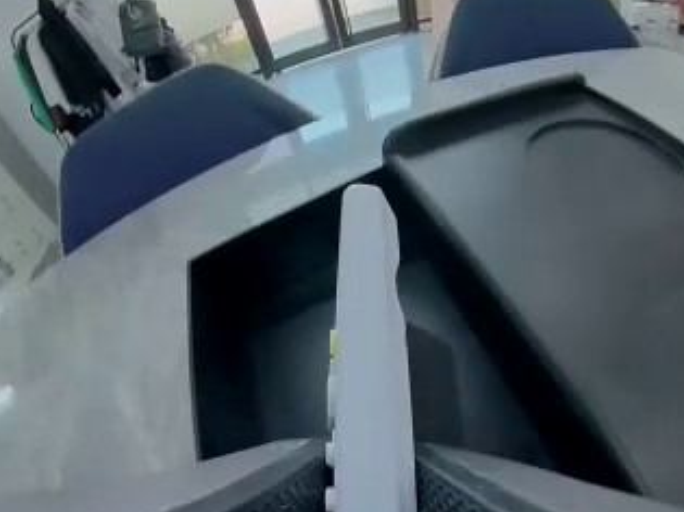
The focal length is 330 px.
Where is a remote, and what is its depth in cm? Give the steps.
Location: (372, 372)
Edge pixels: (328, 414), (410, 411)
Apparent span = sqrt((410 - 328)^2 + (414 - 411)^2) = 82 px
Actual span: about 2.4 cm
Depth = focal length * actual span / apparent span = 330 * 2.4 / 82 = 9.7 cm
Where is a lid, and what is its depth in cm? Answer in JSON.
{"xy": [667, 306], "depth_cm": 9.5}
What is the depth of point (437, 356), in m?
0.167
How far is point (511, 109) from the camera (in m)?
0.170
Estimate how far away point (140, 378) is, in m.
0.210
